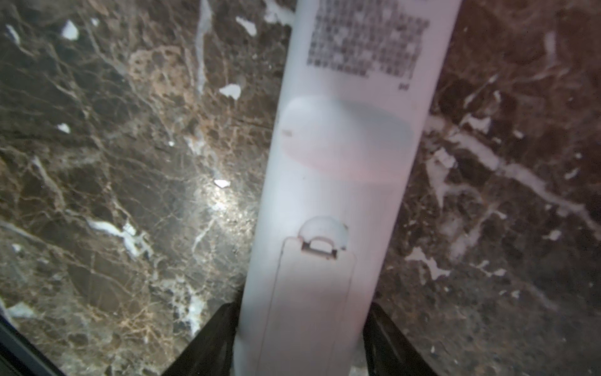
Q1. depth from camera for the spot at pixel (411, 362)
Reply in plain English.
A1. Approximately 2.4 in.

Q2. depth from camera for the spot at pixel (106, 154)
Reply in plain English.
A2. Approximately 3.6 in.

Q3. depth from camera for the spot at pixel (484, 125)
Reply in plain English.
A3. Approximately 3.2 in.

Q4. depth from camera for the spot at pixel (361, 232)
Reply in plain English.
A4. Approximately 2.8 in.

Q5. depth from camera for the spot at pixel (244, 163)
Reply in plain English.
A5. Approximately 3.5 in.

